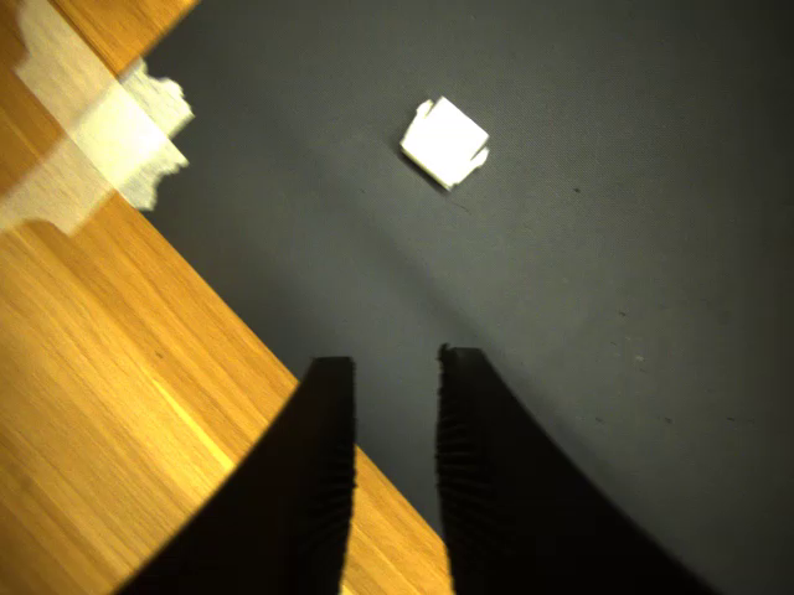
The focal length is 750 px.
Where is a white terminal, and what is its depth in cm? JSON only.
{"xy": [444, 141], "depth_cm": 26.0}
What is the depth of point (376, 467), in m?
0.260
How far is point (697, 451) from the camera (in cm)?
25.7
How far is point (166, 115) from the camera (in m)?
0.268
